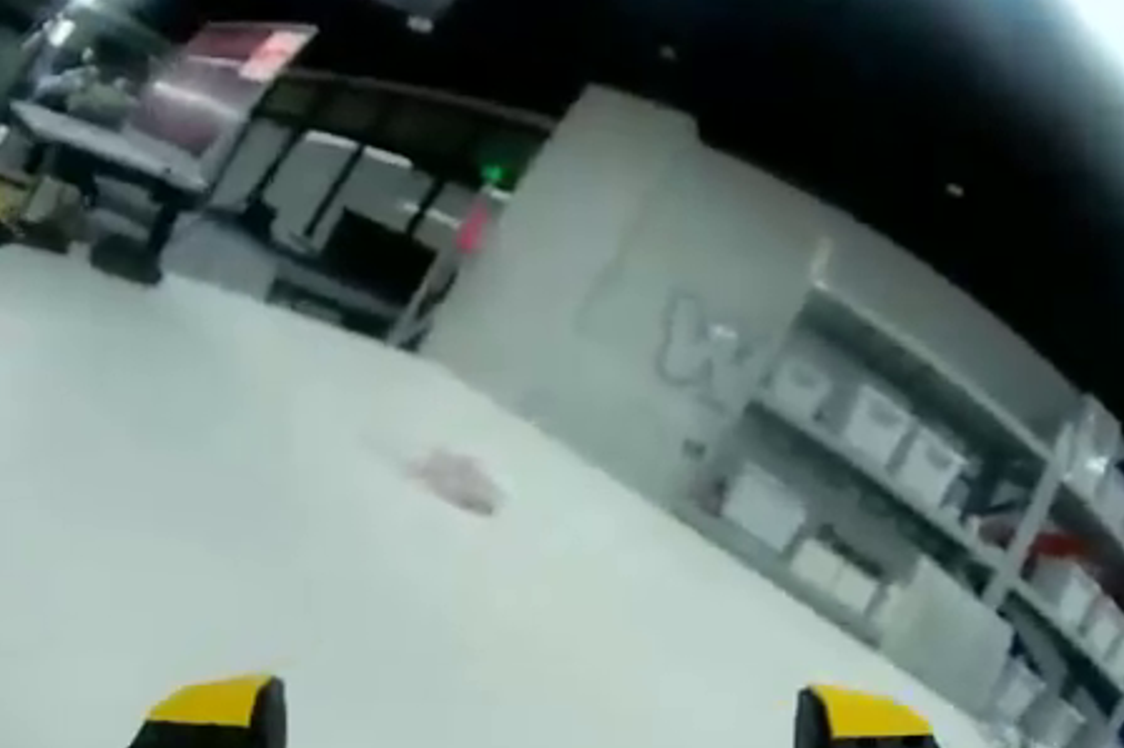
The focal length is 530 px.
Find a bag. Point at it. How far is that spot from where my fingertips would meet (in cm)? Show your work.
Where the fingertips would meet: at (569, 664), depth ≈ 12.8 cm
Bag: at (457, 483), depth ≈ 46.0 cm
Ahead = object depth - fingertip depth = 46.0 - 12.8 = 33.2 cm
Right of the fingertips ≈ -7.0 cm
Down from the fingertips ≈ -2.4 cm
Distance = √(ahead² + right² + down²) = √(33.2² + (-7.0)² + (-2.4)²) = 34.0 cm
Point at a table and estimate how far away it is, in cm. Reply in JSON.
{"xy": [317, 651], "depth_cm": 18.9}
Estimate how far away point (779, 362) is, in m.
2.26
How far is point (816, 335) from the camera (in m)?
2.58
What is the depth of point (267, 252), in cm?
198.9
